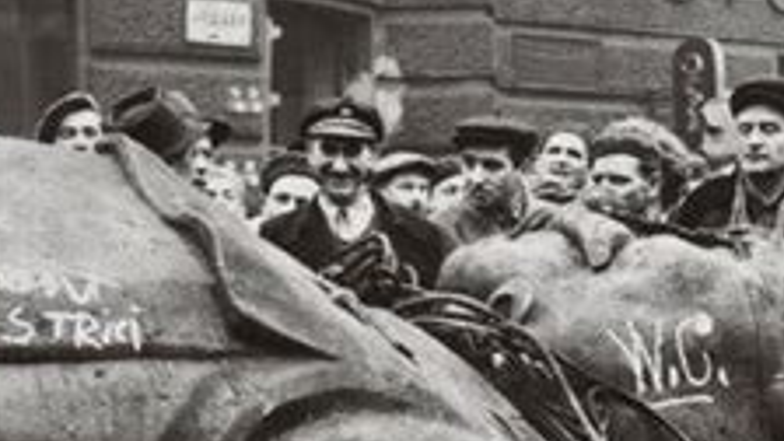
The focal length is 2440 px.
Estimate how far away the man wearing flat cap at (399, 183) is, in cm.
948.0
